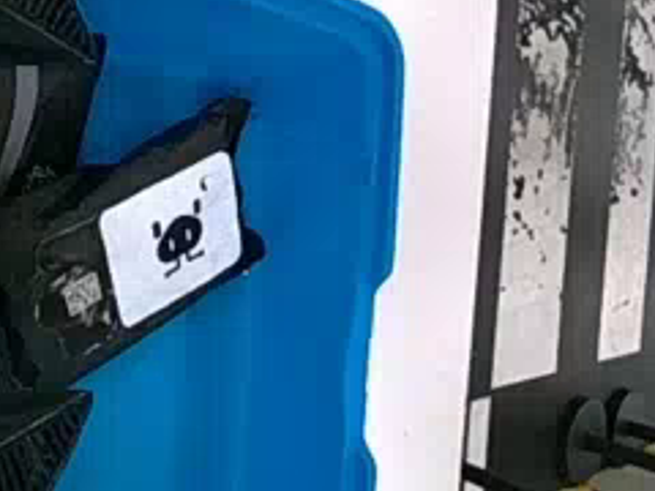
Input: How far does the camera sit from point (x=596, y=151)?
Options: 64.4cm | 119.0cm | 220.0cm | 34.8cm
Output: 220.0cm
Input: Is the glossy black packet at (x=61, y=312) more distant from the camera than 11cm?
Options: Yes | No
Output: Yes
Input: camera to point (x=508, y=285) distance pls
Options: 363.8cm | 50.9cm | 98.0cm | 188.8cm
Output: 188.8cm
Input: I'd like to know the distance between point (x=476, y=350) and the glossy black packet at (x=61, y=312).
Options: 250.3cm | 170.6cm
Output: 170.6cm
